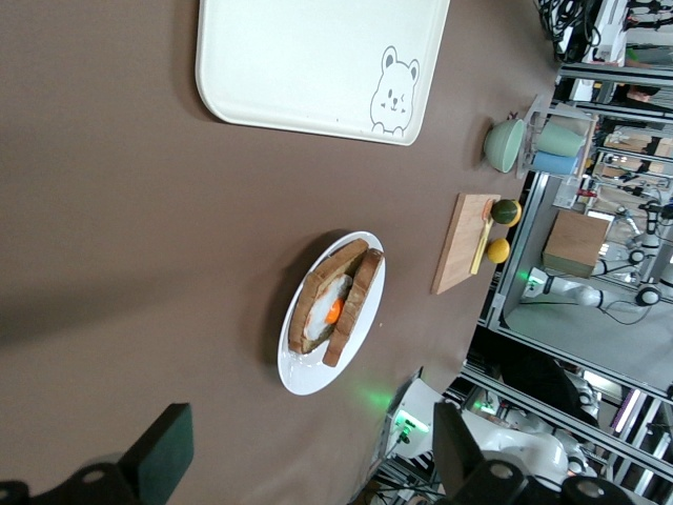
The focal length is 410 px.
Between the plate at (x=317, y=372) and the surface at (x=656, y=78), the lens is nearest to the plate at (x=317, y=372).
